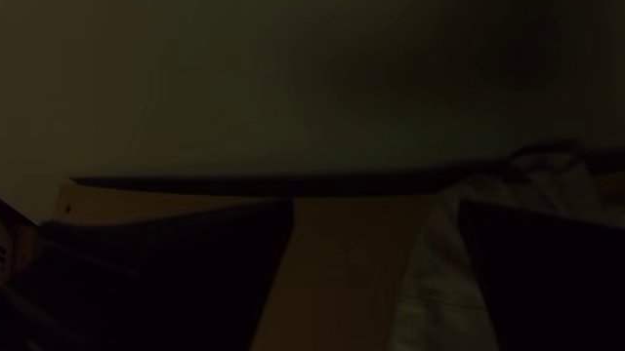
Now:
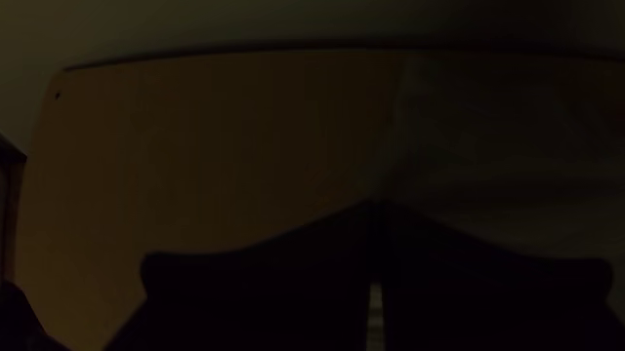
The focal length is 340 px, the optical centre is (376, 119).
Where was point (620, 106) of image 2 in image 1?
[607, 218]
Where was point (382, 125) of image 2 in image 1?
[376, 267]
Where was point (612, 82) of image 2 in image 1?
[601, 193]
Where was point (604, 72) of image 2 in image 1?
[593, 184]
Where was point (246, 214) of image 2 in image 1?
[258, 345]
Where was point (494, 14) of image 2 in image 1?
[486, 148]
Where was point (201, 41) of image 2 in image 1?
[203, 174]
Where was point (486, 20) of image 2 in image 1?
[478, 154]
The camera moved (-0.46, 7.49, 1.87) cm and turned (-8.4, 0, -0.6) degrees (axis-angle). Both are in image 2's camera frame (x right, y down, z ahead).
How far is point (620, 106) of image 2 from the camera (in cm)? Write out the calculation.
Same point in image 1: (607, 218)
Lens distortion: too large to triangulate
Estimated depth ≈ 26.7 cm
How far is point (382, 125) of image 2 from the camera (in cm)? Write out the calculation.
Same point in image 1: (376, 267)
Lens distortion: too large to triangulate
Estimated depth ≈ 24.3 cm
